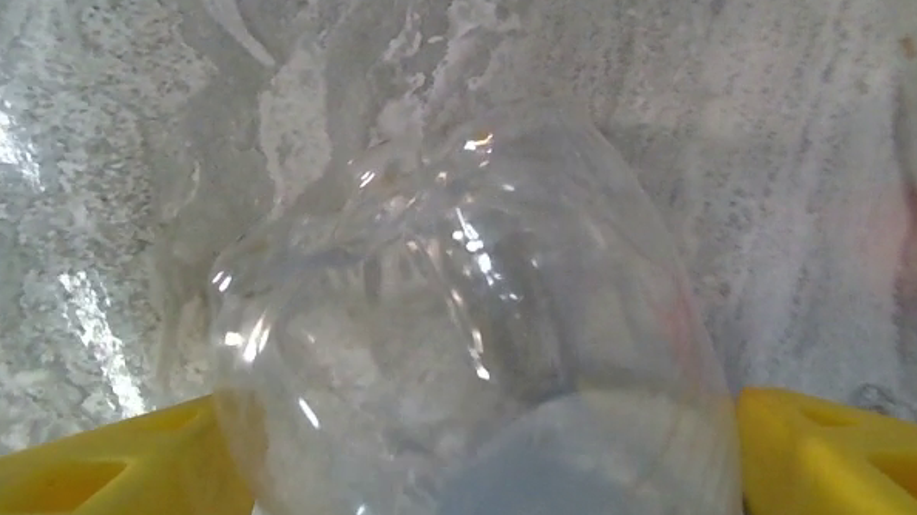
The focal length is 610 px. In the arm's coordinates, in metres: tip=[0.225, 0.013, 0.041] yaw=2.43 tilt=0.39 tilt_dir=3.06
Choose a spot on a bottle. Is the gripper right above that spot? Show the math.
Bottle: at (468, 372)
Going straight down, the gripper lands at: (493, 424)
Gap right in the image ≈ -0.005 m
Gap up in the image ≈ 0.010 m
Image right, in the arm's axes = (cos(yaw), sin(yaw)) = (cos(2.43), sin(2.43)) = (-0.757, 0.653)
Image up, in the arm's axes = (-sin(yaw), cos(yaw)) = (-0.653, -0.757)
Move = gap right × image right + gap up × image up = -0.005 × (-0.757, 0.653) + 0.010 × (-0.653, -0.757) = (-0.003, -0.011) m
Goal = tip + move = (0.225, 0.013) + (-0.003, -0.011) = (0.222, 0.002) m
Length of the move = √((-0.003)² + (-0.011)²) = 0.011 m
Lined up (within 0.02 m)? 0.011 < 0.02, so yes
